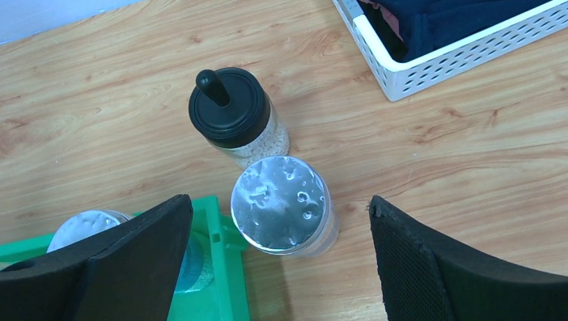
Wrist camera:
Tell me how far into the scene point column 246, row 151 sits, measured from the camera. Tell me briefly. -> The range from the camera to point column 246, row 151 is 299 millimeters.
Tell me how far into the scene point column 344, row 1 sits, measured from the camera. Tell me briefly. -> The range from the camera to point column 344, row 1 is 308 millimeters.
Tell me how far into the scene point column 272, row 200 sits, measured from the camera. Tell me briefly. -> The range from the camera to point column 272, row 200 is 200 millimeters.
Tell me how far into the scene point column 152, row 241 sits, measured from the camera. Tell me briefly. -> The range from the camera to point column 152, row 241 is 113 millimeters.
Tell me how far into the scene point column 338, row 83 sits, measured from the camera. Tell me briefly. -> The range from the camera to point column 338, row 83 is 378 millimeters.
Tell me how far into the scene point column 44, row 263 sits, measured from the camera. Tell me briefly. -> The range from the camera to point column 44, row 263 is 79 millimeters.
